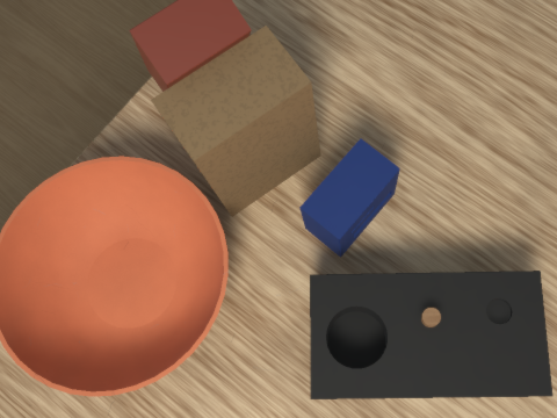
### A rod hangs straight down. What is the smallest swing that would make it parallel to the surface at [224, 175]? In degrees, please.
0

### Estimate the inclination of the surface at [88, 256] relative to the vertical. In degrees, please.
78

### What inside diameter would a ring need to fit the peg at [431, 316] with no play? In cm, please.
1.2

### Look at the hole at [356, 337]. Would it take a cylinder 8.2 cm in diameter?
No.

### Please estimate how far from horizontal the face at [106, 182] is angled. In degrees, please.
61

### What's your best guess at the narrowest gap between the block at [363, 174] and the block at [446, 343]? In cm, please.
2.0

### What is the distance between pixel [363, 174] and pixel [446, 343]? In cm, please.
12.3

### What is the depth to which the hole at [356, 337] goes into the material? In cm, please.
3.0

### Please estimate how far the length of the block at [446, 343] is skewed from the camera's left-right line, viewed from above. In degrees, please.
1

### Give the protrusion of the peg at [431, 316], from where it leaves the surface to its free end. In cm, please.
0.8

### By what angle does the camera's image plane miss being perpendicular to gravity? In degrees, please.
17

